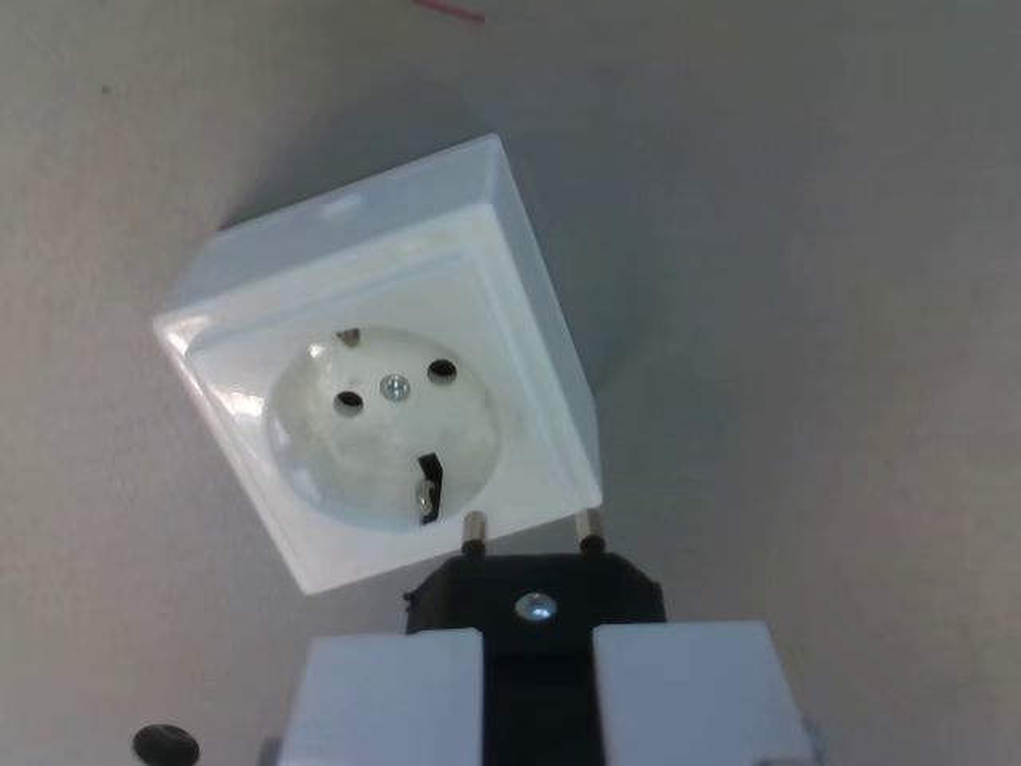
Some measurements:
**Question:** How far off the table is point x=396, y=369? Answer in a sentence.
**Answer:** It's 0.039 m up.

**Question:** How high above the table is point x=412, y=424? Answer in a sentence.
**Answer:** Its height is 0.037 m.

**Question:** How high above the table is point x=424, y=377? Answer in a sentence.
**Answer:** It's 0.038 m up.

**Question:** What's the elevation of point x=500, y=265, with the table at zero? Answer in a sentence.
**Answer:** Its height is 0.055 m.

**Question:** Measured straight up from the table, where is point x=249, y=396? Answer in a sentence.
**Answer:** Its height is 0.053 m.

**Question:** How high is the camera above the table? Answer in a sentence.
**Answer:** It's 0.191 m up.

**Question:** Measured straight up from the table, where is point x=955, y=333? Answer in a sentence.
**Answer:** Its height is 0.000 m.

